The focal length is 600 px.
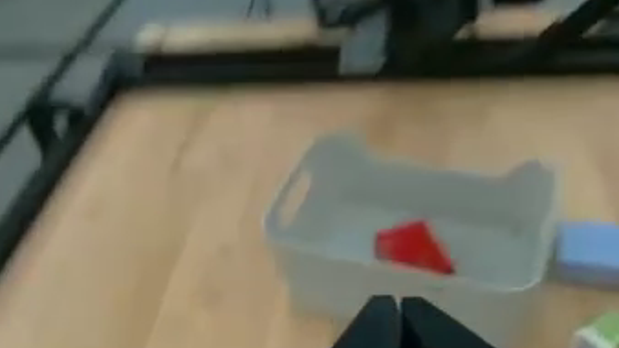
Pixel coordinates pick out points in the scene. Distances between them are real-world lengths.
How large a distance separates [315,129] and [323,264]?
0.846ft

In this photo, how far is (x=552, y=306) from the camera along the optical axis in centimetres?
43.4

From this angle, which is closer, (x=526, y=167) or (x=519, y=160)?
(x=526, y=167)

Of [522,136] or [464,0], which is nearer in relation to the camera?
[464,0]

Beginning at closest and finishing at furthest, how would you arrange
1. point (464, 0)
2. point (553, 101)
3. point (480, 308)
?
point (480, 308) → point (464, 0) → point (553, 101)

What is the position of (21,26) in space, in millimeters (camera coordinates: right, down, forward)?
(-1333, -679, 2850)

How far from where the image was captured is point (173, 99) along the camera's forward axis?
28.24 inches

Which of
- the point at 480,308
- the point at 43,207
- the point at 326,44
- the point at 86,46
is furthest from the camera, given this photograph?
the point at 86,46

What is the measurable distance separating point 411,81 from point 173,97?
0.922 feet

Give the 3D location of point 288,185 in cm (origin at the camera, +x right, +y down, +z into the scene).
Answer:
(-1.5, 1.0, 45.2)

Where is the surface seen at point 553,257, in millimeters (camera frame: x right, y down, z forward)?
(198, 67, 466)

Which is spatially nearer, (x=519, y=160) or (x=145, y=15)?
(x=519, y=160)

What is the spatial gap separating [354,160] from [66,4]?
2876mm

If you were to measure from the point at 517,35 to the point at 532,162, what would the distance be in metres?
0.314

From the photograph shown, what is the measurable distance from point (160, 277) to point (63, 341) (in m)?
0.088

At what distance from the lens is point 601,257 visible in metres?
0.427

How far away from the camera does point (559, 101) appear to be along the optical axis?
635 mm

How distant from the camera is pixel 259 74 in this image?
71.9 cm

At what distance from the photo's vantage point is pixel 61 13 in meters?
2.908

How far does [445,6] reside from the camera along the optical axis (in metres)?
0.415

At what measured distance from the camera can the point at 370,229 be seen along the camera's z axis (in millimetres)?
508

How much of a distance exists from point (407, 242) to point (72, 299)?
0.279 m

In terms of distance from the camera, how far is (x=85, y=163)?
0.635 metres
